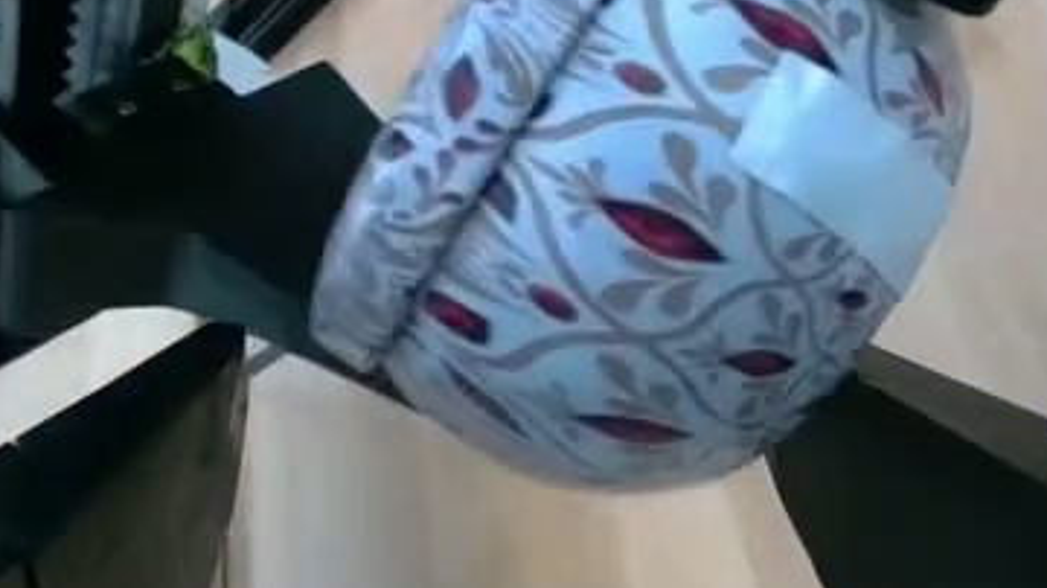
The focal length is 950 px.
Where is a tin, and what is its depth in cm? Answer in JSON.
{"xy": [626, 176], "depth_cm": 6.6}
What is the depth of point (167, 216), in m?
0.12
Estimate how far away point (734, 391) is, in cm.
7.1
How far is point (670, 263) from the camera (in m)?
0.07
